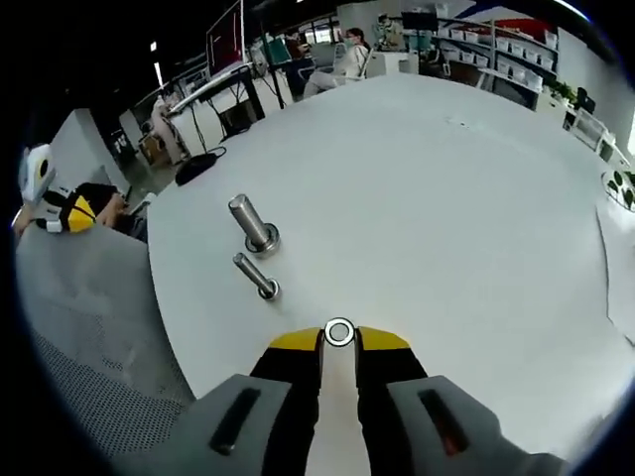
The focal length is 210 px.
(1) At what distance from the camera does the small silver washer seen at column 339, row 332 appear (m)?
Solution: 0.124
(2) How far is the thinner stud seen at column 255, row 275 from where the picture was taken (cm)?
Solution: 14.6
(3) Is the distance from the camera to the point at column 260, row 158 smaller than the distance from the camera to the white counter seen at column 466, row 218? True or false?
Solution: false
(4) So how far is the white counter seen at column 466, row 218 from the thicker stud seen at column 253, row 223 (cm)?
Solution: 21.9
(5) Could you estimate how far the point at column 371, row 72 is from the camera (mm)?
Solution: 2709
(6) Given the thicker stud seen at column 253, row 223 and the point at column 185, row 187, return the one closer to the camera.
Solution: thicker stud seen at column 253, row 223
